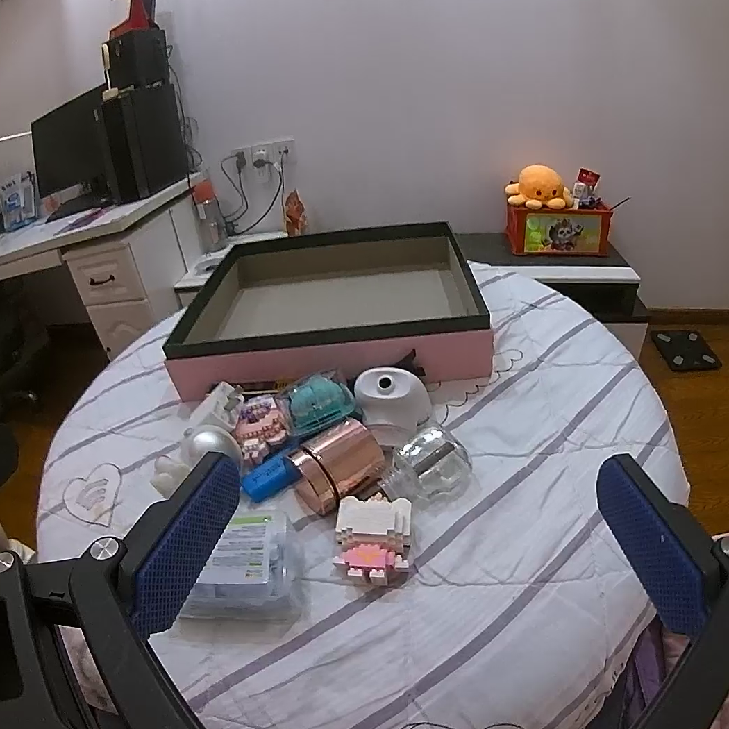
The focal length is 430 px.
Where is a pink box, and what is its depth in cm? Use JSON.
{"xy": [348, 301], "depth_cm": 47.7}
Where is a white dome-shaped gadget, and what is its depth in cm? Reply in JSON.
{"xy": [394, 401], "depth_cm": 28.5}
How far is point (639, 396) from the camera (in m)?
0.322
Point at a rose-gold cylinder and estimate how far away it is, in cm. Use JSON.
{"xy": [340, 461], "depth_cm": 25.1}
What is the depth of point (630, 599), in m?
0.184
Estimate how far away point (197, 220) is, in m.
1.365
